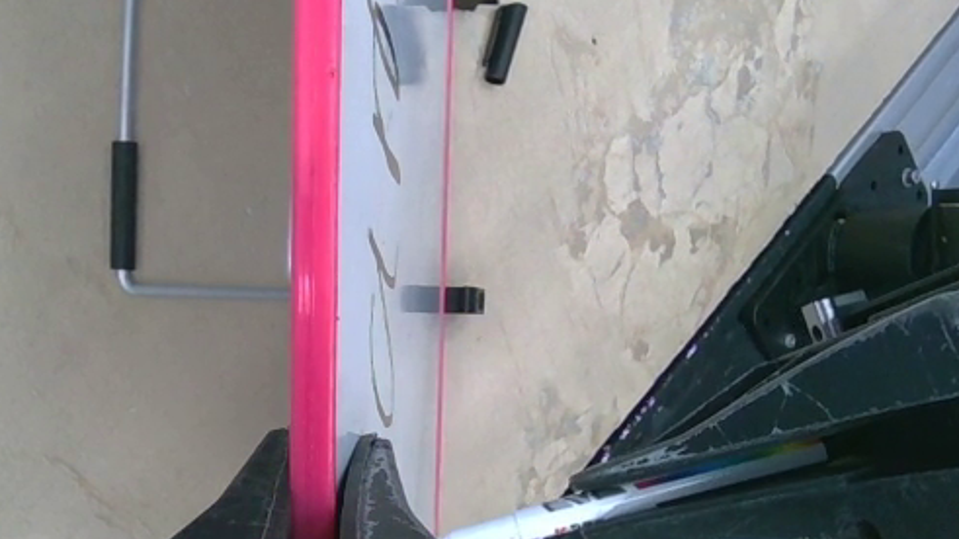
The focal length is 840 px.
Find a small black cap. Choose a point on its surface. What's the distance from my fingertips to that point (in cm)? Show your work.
Where the fingertips would meet: pixel (325, 452), depth ≈ 14.8 cm
Small black cap: pixel (500, 43), depth ≈ 42.7 cm
Ahead = object depth - fingertip depth = 42.7 - 14.8 = 27.9 cm
Right of the fingertips ≈ 7.4 cm
Down from the fingertips ≈ -16.2 cm
Total distance = √(ahead² + right² + down²) = √(27.9² + 7.4² + (-16.2)²) = 33.1 cm
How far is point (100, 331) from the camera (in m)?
0.346
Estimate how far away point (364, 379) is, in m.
0.139
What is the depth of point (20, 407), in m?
0.334
